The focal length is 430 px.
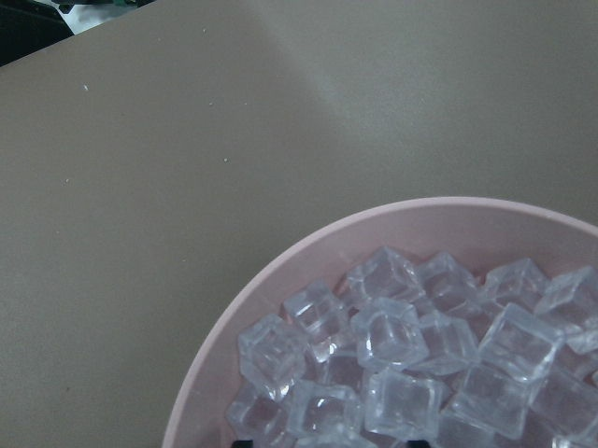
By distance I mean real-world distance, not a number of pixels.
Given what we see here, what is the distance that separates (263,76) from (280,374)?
25.7cm

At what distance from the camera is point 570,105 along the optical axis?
0.302 metres

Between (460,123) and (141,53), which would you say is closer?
(460,123)

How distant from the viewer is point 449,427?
16.6 cm

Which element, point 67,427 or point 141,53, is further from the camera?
point 141,53

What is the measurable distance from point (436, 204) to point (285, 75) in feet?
0.742

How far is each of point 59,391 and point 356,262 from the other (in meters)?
0.206

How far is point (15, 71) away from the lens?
399 millimetres

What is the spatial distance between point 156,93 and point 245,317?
264 millimetres

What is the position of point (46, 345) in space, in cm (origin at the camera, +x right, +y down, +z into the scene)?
(-16.2, 7.7, 27.8)

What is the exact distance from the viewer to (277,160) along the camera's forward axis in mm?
316

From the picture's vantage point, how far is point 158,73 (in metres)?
0.372

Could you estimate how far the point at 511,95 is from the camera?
312 mm

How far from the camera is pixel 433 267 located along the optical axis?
0.624ft

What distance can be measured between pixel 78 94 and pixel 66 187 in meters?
0.095

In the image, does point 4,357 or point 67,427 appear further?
point 4,357

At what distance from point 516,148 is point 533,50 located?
9.2 cm

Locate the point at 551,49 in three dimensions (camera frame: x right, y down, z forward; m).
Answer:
(0.189, -0.133, 0.325)

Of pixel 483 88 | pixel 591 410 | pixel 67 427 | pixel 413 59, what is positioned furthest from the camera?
pixel 413 59

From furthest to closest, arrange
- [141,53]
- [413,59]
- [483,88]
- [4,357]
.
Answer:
[141,53]
[413,59]
[483,88]
[4,357]

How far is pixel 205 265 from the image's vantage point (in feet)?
0.943

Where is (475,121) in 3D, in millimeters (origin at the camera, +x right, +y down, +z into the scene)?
(124, -74, 306)

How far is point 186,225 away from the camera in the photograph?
0.303m
